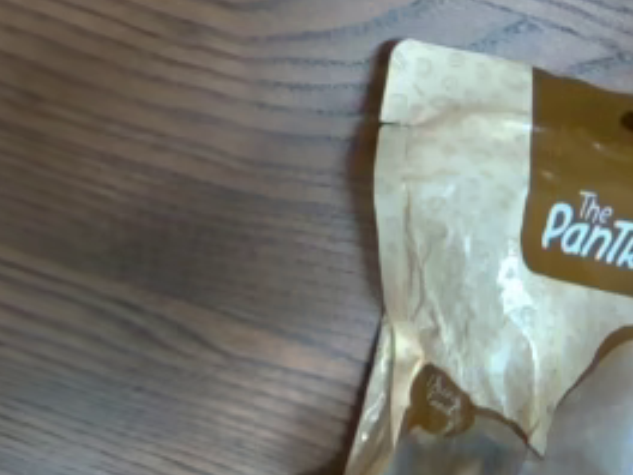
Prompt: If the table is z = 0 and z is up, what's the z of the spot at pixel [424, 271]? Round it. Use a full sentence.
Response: Measured up from the table, the spot at pixel [424, 271] is at 3 cm.

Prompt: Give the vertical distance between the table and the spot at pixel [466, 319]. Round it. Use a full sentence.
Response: Relative to the table, the height of the spot at pixel [466, 319] is 4 cm.

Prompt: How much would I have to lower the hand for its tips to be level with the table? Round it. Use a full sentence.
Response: The tool tip's height over the table is 16 cm.

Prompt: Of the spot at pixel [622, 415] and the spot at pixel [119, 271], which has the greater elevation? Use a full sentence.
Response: The one that's higher is the spot at pixel [622, 415].

